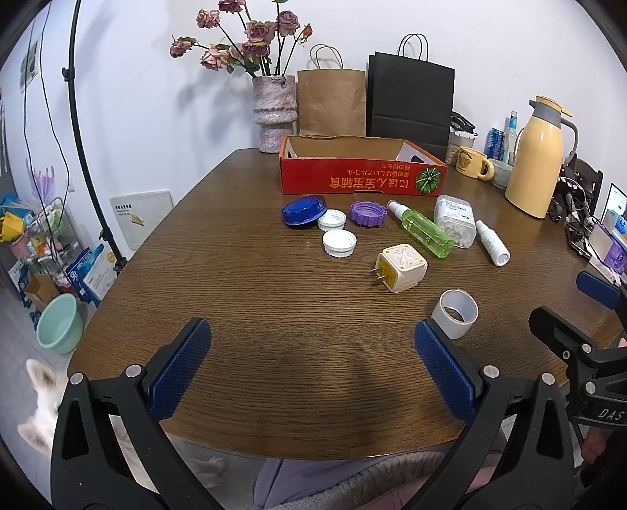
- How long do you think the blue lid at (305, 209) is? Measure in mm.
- Roughly 65 millimeters.
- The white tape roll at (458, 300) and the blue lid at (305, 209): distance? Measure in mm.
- About 225 millimeters apart.
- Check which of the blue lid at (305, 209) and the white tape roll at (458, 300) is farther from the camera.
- The blue lid, it's more distant.
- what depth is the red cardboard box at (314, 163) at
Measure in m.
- It's about 0.397 meters away.
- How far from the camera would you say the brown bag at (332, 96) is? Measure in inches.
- Around 24.0 inches.
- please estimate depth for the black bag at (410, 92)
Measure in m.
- 0.541 meters, roughly.
